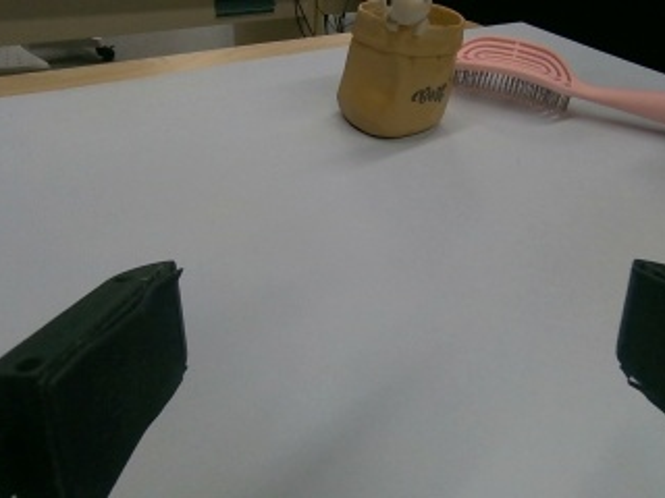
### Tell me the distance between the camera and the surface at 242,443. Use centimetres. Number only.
15.4

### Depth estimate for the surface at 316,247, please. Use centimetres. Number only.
23.3

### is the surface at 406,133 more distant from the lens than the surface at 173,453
yes

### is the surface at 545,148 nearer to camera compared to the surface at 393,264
no

